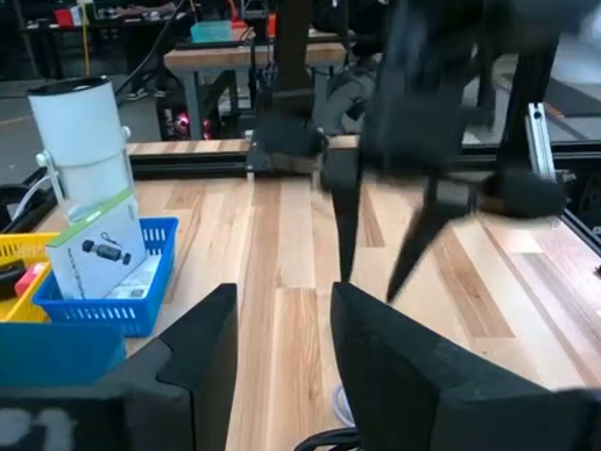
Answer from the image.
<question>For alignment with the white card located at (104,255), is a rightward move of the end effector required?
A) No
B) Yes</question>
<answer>A</answer>
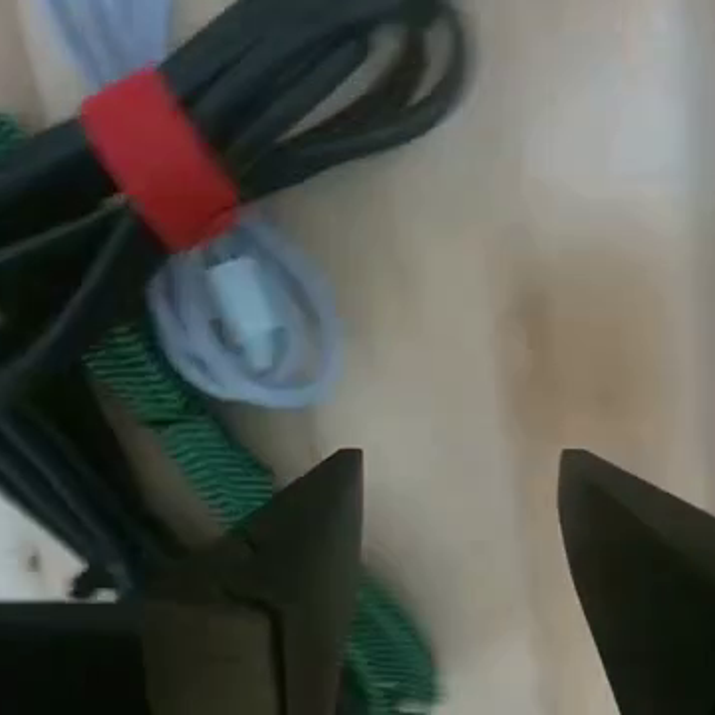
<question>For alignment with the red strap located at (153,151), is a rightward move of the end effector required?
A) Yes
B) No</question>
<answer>B</answer>
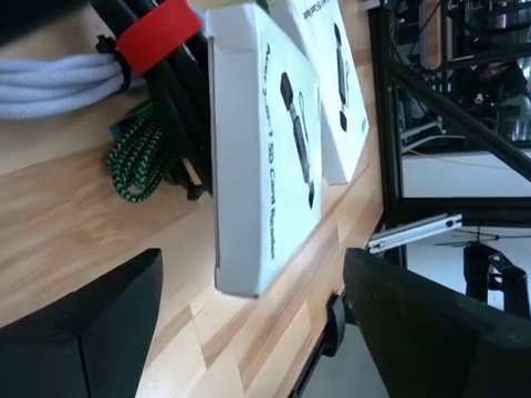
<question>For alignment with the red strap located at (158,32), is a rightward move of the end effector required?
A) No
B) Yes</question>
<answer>A</answer>
